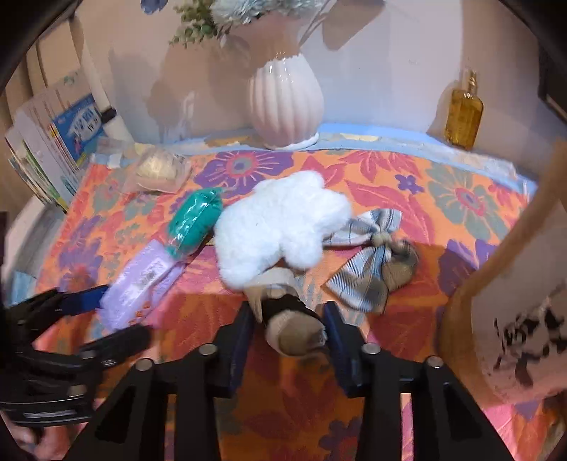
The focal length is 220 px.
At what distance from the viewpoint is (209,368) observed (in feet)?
0.225

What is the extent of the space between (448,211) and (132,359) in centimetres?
28.3

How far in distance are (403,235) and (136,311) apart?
0.672 ft

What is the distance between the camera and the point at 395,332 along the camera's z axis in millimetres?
110

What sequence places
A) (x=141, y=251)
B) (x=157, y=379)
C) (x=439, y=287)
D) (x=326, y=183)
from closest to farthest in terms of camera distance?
(x=157, y=379)
(x=439, y=287)
(x=141, y=251)
(x=326, y=183)

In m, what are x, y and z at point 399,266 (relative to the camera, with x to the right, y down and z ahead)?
(0.067, 0.010, 0.118)

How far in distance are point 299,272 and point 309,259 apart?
2.1cm

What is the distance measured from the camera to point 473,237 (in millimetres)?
135

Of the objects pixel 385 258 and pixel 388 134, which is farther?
pixel 388 134

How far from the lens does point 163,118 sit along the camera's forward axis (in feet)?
1.084

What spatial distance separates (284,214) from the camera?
0.131m

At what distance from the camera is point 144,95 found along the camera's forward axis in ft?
0.925

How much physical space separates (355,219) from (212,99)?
330 mm

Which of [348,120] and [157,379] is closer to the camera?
[157,379]

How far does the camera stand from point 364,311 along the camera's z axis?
0.386ft

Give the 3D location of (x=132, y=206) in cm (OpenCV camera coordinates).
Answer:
(-19.9, -5.7, 22.8)

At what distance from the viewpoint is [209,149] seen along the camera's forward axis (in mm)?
278
